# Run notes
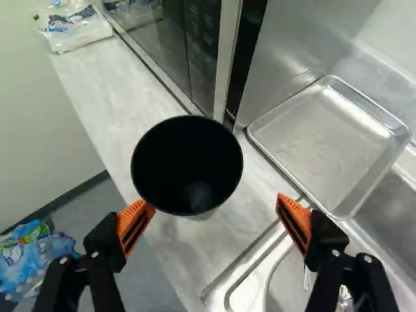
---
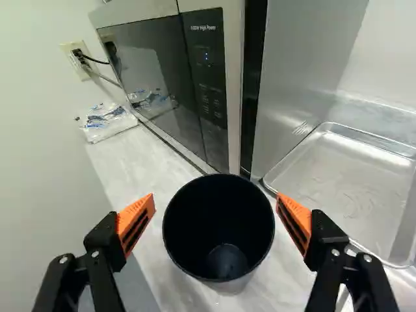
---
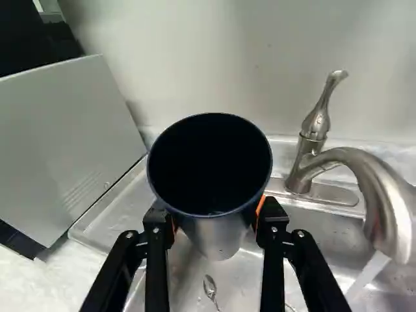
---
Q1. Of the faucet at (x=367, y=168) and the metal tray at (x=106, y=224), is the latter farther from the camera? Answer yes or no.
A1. yes

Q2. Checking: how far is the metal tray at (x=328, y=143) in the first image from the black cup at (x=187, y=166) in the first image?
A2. roughly 32.2 centimeters

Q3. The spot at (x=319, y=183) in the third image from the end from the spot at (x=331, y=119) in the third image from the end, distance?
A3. My estimate is 18.0 centimeters.

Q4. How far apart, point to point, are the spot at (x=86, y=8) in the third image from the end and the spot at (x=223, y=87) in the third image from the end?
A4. It's about 60.9 centimeters.

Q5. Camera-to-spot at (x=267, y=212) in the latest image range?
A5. I'd estimate 12.4 centimeters.

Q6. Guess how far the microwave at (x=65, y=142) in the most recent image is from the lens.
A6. Approximately 32.2 centimeters.

